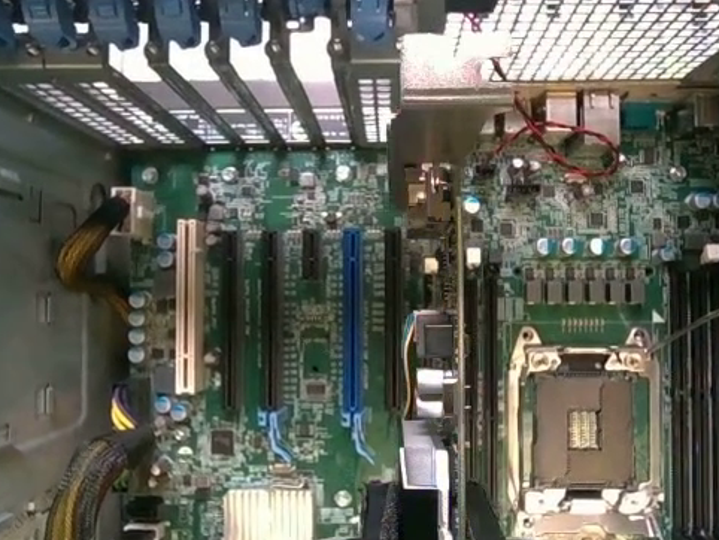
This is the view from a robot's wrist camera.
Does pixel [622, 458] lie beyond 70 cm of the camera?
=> no
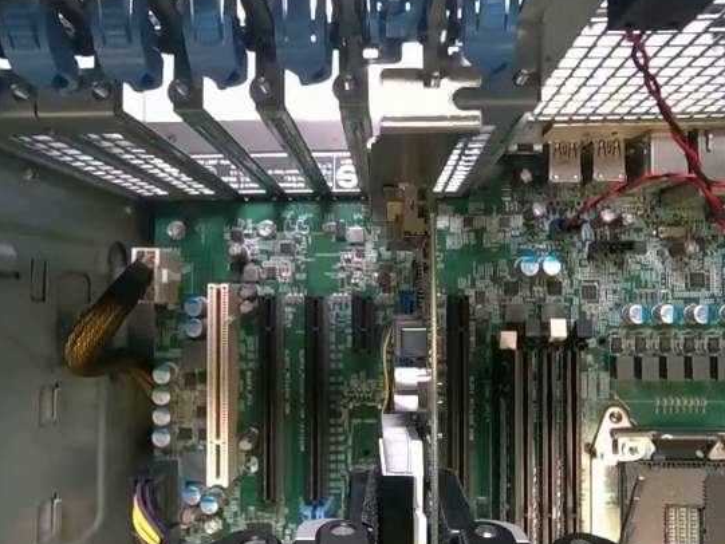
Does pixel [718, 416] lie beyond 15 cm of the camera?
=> yes
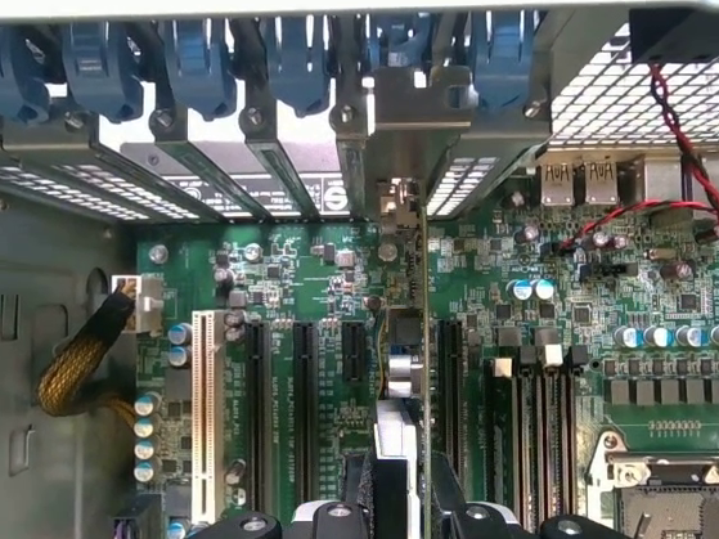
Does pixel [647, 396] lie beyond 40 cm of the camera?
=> no
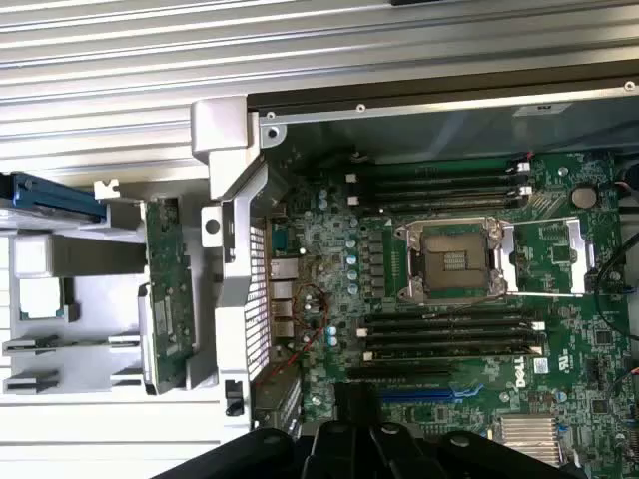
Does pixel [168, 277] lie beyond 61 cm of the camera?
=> no
